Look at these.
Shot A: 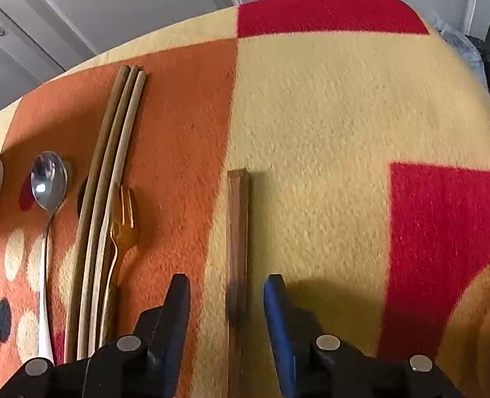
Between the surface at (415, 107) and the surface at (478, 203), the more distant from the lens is the surface at (415, 107).
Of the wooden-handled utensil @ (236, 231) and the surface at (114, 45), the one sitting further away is the surface at (114, 45).
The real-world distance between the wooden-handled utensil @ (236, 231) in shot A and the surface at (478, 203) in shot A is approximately 11.7 centimetres.
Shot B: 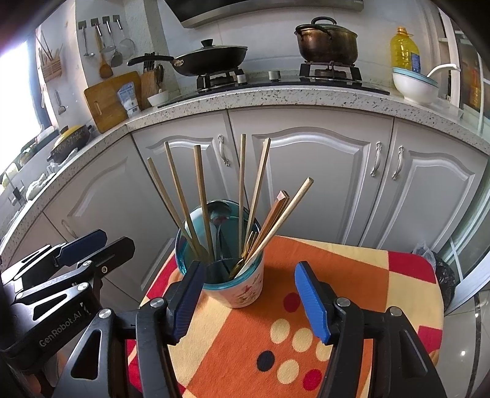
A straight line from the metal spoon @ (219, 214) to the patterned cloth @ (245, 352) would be 21.6 centimetres long.
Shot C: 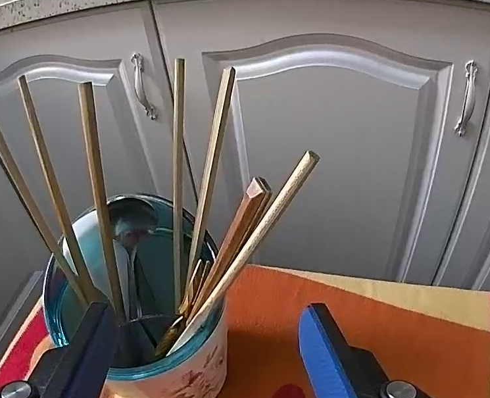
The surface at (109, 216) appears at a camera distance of 26.1 centimetres.
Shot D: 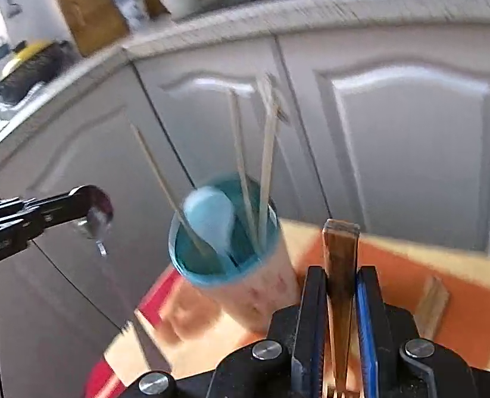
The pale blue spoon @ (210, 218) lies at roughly 41.0 centimetres from the camera.
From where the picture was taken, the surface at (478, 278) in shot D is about 33.5 centimetres away.
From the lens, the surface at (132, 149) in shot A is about 18.3 centimetres away.
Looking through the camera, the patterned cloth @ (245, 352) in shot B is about 23.5 centimetres away.
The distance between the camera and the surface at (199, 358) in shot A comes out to 12.7 centimetres.
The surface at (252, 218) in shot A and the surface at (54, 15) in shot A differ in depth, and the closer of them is the surface at (252, 218) in shot A.
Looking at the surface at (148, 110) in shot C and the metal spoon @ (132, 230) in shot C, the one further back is the surface at (148, 110) in shot C.
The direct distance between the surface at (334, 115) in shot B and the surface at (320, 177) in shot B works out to 19.2 centimetres.
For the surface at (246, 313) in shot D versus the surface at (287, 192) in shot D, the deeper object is the surface at (287, 192) in shot D.
